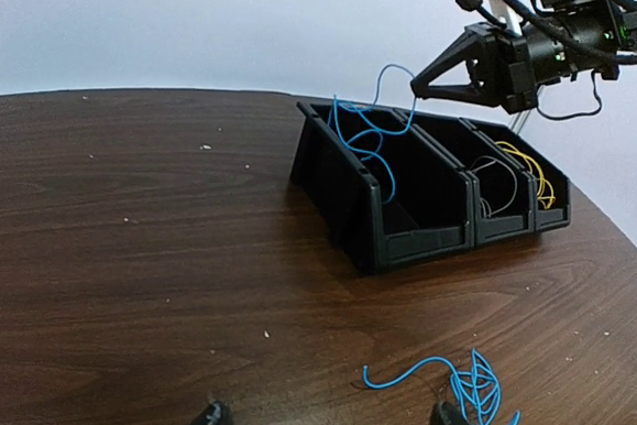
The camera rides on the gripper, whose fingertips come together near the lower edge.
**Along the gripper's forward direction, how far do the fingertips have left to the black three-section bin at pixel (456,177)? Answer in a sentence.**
Measured along the approach axis, the fingertips are short of the black three-section bin at pixel (456,177) by 25.8 centimetres.

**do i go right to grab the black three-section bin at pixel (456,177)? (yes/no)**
yes

